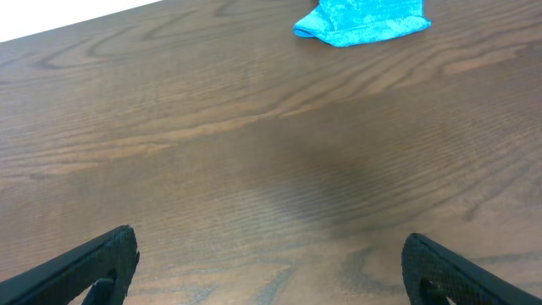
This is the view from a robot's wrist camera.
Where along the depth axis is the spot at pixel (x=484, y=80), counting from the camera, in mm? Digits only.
348
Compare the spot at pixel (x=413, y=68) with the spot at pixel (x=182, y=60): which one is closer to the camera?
spot at pixel (x=413, y=68)
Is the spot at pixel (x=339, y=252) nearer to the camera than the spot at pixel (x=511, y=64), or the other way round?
spot at pixel (x=339, y=252)
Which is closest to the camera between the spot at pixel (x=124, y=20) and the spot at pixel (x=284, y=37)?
spot at pixel (x=284, y=37)
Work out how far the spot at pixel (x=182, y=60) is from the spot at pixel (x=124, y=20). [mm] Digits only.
188
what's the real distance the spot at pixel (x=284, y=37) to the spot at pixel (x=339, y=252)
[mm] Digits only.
329
